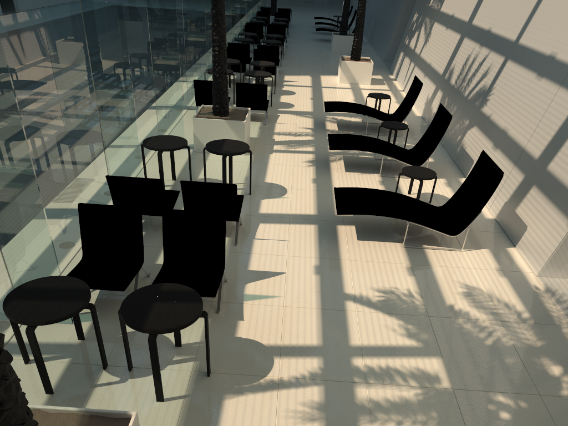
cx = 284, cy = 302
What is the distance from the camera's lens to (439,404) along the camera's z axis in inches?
173

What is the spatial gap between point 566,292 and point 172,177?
20.2ft

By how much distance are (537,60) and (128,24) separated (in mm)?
6404

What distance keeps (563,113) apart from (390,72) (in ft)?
40.0

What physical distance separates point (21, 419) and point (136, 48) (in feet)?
24.1

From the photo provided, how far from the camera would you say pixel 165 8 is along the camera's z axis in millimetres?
8233

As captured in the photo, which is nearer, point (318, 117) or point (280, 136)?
point (280, 136)

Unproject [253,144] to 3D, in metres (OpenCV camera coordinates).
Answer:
(-0.64, -3.28, 10.02)

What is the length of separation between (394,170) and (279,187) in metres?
2.47

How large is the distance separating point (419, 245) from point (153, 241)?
368 centimetres

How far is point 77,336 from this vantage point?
4.80 meters

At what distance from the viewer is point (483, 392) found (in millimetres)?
4536

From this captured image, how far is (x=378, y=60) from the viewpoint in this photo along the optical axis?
19.3 m

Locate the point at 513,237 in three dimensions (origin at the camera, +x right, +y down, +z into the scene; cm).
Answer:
(335, -95, 706)

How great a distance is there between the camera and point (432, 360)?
4872 mm

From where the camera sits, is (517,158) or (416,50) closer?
(517,158)

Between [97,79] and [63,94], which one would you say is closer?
[63,94]

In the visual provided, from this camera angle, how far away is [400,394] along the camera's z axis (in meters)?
4.46

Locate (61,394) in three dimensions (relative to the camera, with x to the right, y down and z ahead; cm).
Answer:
(-195, 80, 424)

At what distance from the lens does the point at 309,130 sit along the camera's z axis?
11072 mm

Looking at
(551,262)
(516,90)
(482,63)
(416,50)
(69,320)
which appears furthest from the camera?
(416,50)

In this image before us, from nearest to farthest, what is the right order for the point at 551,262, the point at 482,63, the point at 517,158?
the point at 551,262 → the point at 517,158 → the point at 482,63

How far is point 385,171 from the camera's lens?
916 centimetres
